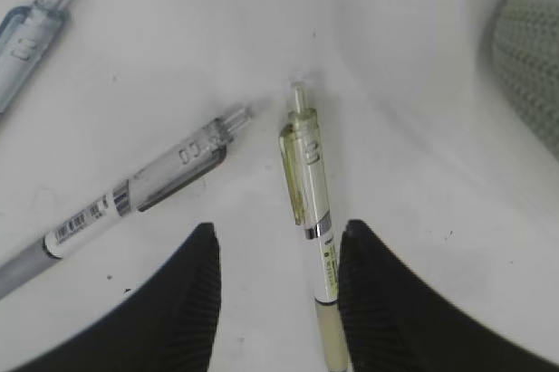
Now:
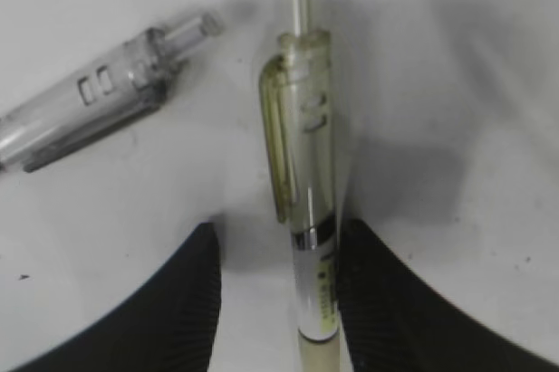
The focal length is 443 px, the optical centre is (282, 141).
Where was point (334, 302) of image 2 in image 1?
[336, 273]
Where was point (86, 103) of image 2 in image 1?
[184, 163]
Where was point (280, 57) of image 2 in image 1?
[290, 125]
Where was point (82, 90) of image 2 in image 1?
[182, 156]
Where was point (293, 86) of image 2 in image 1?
[299, 139]
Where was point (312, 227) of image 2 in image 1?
[317, 223]
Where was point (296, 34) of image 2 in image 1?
[298, 112]
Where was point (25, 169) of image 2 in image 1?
[140, 210]
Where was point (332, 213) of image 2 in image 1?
[328, 211]
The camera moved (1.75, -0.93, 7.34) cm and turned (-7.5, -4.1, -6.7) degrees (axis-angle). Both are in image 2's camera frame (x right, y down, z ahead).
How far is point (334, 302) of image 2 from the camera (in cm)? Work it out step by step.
Same point in image 1: (336, 273)
Lens distortion: small
Corrected for the turn = (336, 273) rotated by (7.5, 4.1, 6.7) degrees = (354, 220)
Disparity in y = 220 - 302 = -82 px
Pixels from centre = 220 - 141 = 79 px
Depth = (focal length * move down - pixels from centre * move ahead) / disparity = (443 * (-0.93) - 79 * 7.34) / (-82) = (-411.99 - 579.86) / (-82) = -991.85 / (-82) = 12.1 cm
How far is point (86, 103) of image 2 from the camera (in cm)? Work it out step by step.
Same point in image 1: (184, 163)
Lens distortion: small
Corrected for the turn = (184, 163) rotated by (7.5, 4.1, 6.7) degrees = (218, 95)
Disparity in x = 218 - 86 = 132 px
Pixels from centre = 218 - 282 = -64 px
Depth = (focal length * move right - pixels from centre * move ahead) / disparity = (443 * 1.75 - (-64) * 7.34) / 132 = (775.25 - (-469.76)) / 132 = 1245.01 / 132 = 9.4 cm
